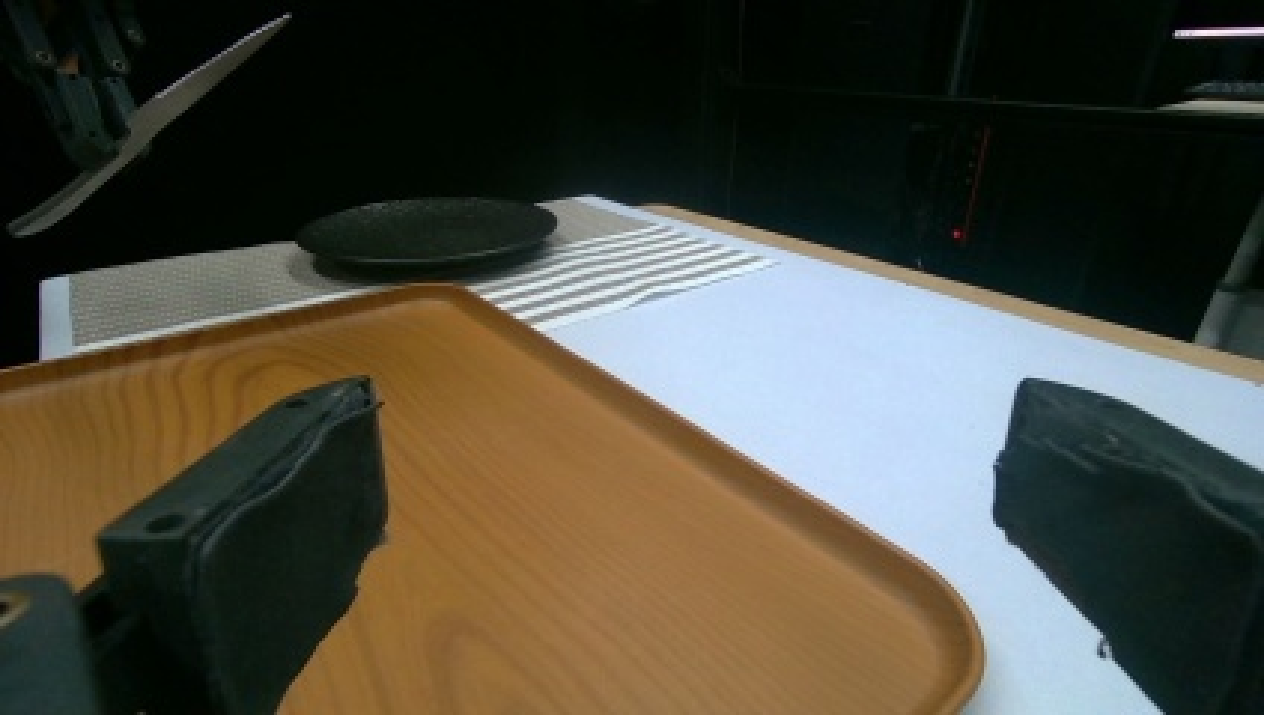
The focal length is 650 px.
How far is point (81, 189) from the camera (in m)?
0.32
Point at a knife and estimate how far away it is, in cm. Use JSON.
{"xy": [150, 114], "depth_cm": 31.9}
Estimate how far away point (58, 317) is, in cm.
40.6
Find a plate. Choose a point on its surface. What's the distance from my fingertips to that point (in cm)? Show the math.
Where the fingertips would meet: pixel (682, 394), depth: about 11.2 cm
Plate: pixel (424, 230), depth: about 57.0 cm
Ahead = object depth - fingertip depth = 57.0 - 11.2 = 45.8 cm
Right of the fingertips: about -19.0 cm
Down from the fingertips: about -11.8 cm
Distance = sqrt(ahead^2 + right^2 + down^2) = sqrt(45.8^2 + (-19.0)^2 + (-11.8)^2) = 51.0 cm
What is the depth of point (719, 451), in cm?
26.0
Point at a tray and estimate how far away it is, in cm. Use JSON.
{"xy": [564, 493], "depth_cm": 24.9}
